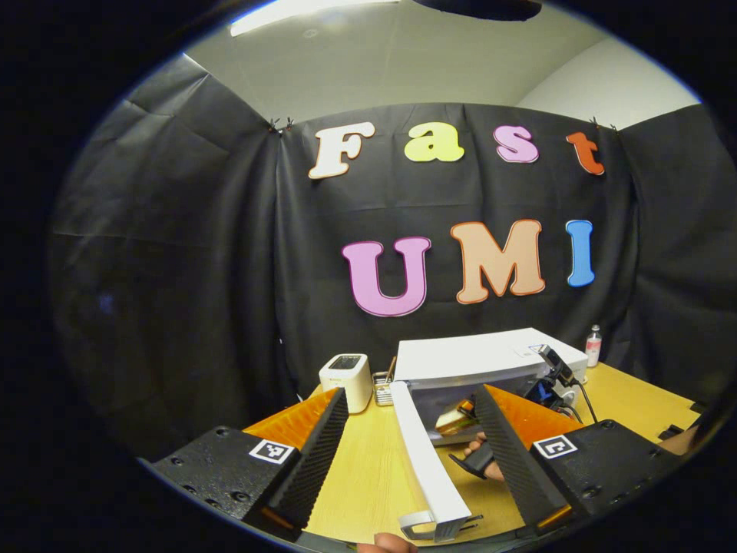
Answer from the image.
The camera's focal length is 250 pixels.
is the white toaster at (346,378) more distant from the lens than point (324,359)
A. No B. Yes
A
depth from camera for point (260,384)
A. 70.5 centimetres B. 111.0 centimetres
A
In this picture, how far from the camera is the small bottle at (593,346)?
A. 53.4 centimetres B. 14.5 centimetres C. 27.8 centimetres D. 102.3 centimetres
A
Is it point (224,372) or the white microwave at (486,357) that's farther from the camera?
A. the white microwave at (486,357) B. point (224,372)
B
For this image, is point (477,228) less than 43 centimetres away from the camera?
A. Yes B. No
B
So how far away from us is point (427,167) in this picture?
A. 79.8 centimetres B. 167.9 centimetres
A
What's the z-distance of point (429,274) from the camera?
A. 79.7 centimetres B. 23.1 centimetres C. 52.7 centimetres D. 34.9 centimetres
A
